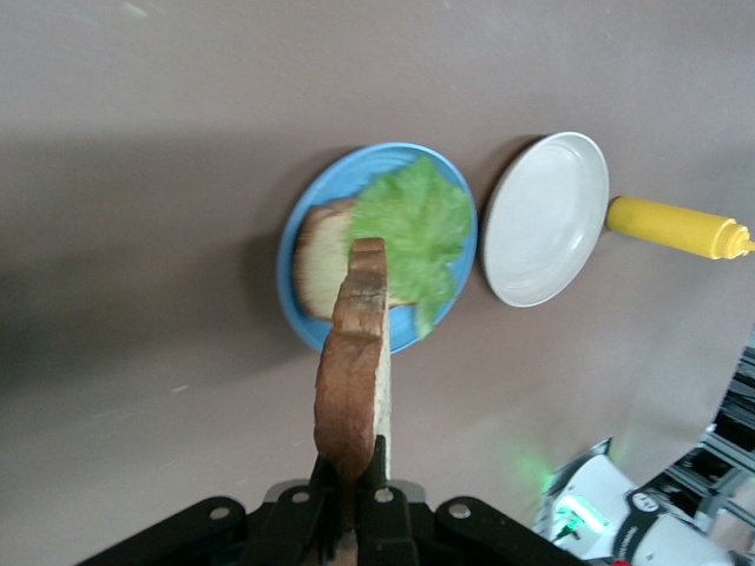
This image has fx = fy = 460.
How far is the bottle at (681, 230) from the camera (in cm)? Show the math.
Physical size ≈ 4.6 cm
Edge pixels: (677, 248), (686, 209)
Size in pixels = √((686 - 677)² + (248 - 209)²) = 40 px
Depth = focal length × physical size / size in pixels = 460 × 4.6 / 40 = 52.9 cm
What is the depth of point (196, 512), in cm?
10.9
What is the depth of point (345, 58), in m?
0.343
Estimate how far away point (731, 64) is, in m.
0.635
